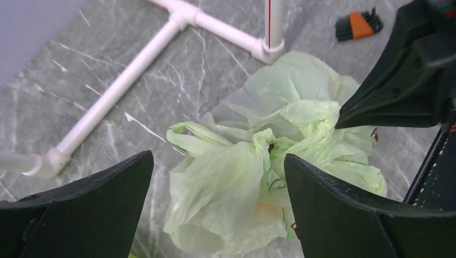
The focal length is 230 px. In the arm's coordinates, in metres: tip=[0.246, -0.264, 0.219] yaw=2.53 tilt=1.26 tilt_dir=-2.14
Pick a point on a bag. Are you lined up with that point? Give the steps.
Bag: at (236, 183)
Spot straight below the gripper: (227, 171)
Gap right in the picture ≈ 0.007 m
Gap up in the picture ≈ -0.008 m
Picture right, in the arm's axes = (cos(yaw), sin(yaw)) = (cos(2.53), sin(2.53)) = (-0.819, 0.574)
Picture up, in the arm's axes = (-sin(yaw), cos(yaw)) = (-0.574, -0.819)
Move = gap right × picture right + gap up × picture up = 0.007 × (-0.819, 0.574) + (-0.008) × (-0.574, -0.819) = (-0.001, 0.011) m
Goal = tip + move = (0.246, -0.264) + (-0.001, 0.011) = (0.245, -0.253) m
Length of the move = √((-0.001)² + 0.011²) = 0.011 m
Lined up (within 0.02 m)? 0.011 < 0.02, so yes
